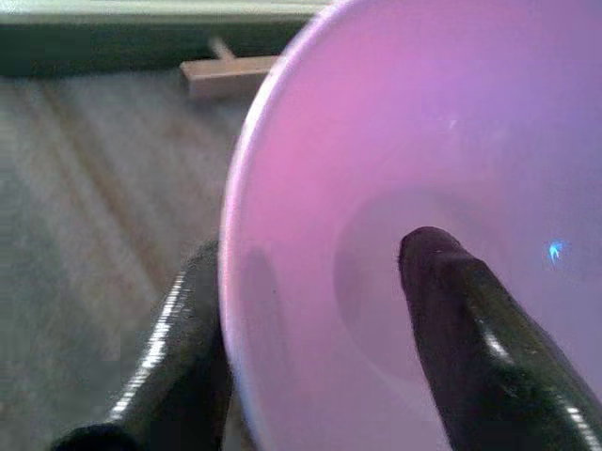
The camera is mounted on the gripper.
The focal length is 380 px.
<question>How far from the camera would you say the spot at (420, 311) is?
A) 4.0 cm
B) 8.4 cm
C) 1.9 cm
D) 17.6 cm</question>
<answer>B</answer>
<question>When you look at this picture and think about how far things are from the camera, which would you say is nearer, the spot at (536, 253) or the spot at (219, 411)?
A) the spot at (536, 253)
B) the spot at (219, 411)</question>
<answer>B</answer>
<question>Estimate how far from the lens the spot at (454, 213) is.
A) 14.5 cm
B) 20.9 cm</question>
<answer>A</answer>
